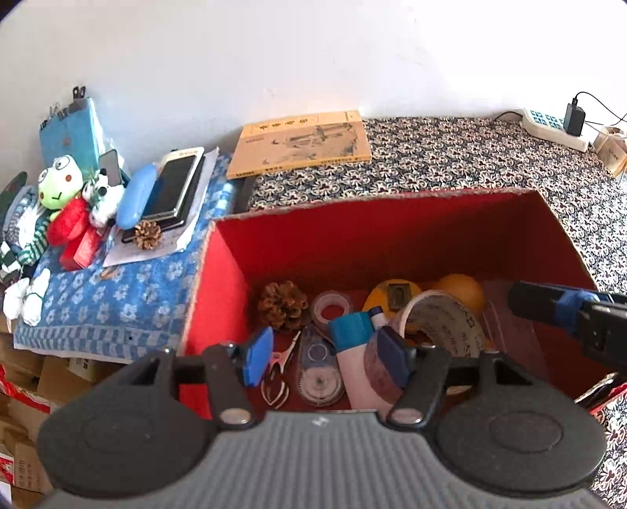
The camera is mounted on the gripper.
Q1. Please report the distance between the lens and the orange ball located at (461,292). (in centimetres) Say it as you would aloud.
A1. Twenty-three centimetres.

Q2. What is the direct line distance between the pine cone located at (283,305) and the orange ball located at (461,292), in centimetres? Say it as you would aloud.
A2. Sixteen centimetres.

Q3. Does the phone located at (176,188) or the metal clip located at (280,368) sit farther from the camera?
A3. The phone.

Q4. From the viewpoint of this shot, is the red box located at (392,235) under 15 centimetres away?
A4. No.

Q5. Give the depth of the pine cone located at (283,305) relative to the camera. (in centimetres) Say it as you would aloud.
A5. Twenty-seven centimetres.

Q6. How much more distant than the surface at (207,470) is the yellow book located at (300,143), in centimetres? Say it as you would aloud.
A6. Forty-six centimetres.

